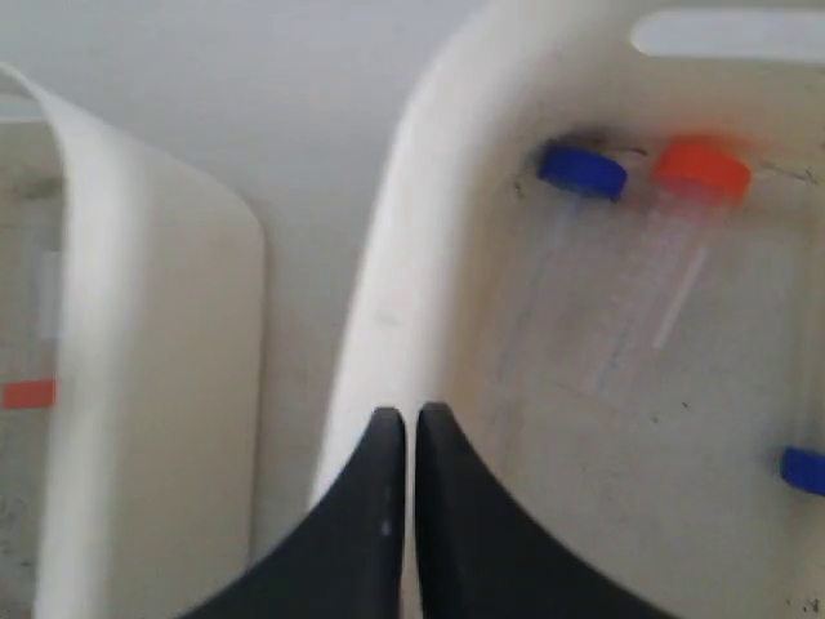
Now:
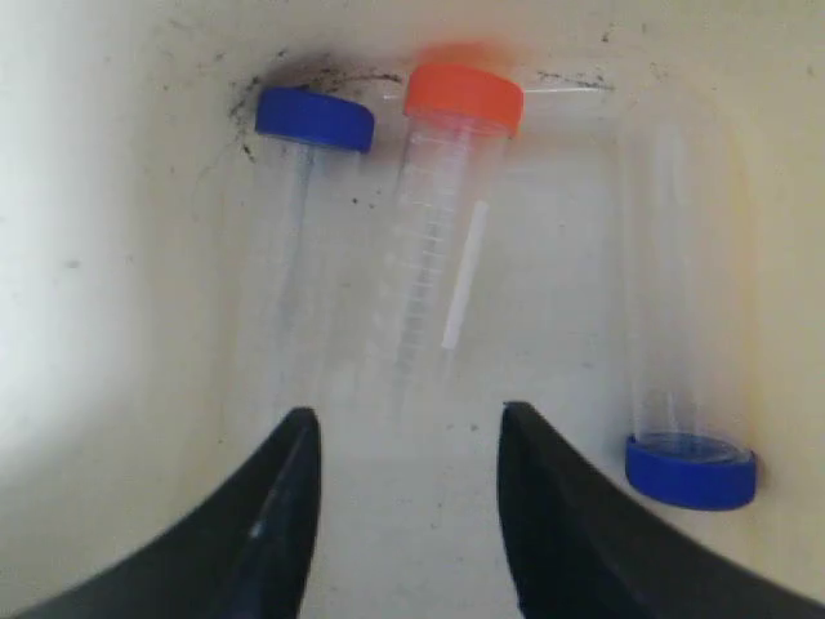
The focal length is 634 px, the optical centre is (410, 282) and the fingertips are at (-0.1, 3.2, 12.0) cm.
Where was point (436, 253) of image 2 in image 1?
[661, 279]
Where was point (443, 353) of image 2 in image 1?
[647, 356]
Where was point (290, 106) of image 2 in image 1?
[575, 161]
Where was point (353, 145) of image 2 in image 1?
[609, 195]
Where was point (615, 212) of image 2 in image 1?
[805, 273]
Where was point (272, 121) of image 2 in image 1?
[559, 171]
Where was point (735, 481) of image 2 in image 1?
out of view
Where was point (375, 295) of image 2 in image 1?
[605, 302]
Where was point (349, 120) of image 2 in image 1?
[612, 177]
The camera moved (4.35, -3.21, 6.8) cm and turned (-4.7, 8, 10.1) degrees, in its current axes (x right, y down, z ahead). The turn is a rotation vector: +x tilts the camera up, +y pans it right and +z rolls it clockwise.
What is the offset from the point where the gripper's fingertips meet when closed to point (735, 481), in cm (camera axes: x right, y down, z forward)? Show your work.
In image 1: out of view, so can't triangulate
Estimated depth ~ 18.7 cm
Right of the camera = (x - centre x) * depth / focal length = (735 - 410) * 18.7 / 634 = 9.6 cm
Down from the camera = (y - centre y) * depth / focal length = (481 - 282) * 18.7 / 634 = 5.9 cm
From the fingertips = (right, down, depth) - fingertips = (9.6, 5.9, 18.7) - (-0.1, 3.2, 12.0) = (9.7, 2.7, 6.7) cm
If I closed now, would that point be between the fingertips? no
